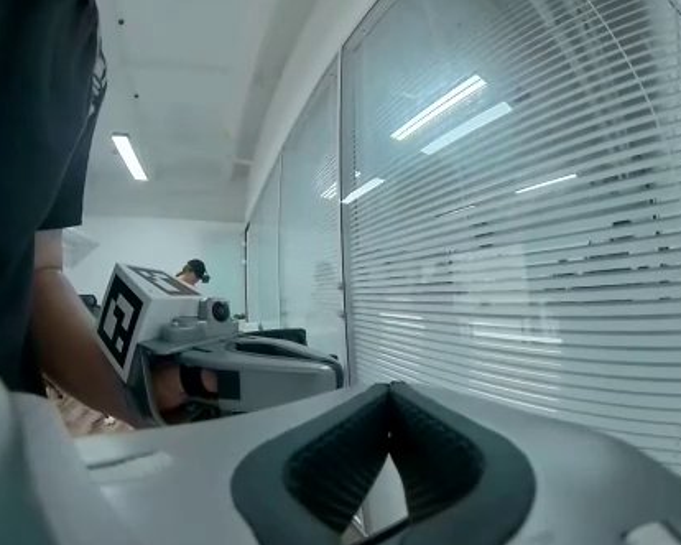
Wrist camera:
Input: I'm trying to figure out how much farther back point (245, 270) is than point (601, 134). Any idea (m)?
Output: I'd say 4.3 m.
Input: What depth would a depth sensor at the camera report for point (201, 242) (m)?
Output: Estimated at 4.3 m.
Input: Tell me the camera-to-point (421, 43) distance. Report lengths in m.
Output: The depth is 0.6 m.
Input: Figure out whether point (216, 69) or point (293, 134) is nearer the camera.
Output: Point (293, 134), by the look of it.
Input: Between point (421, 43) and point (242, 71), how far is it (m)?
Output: That's roughly 2.3 m.
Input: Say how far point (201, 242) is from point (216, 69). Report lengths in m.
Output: Just about 2.9 m.
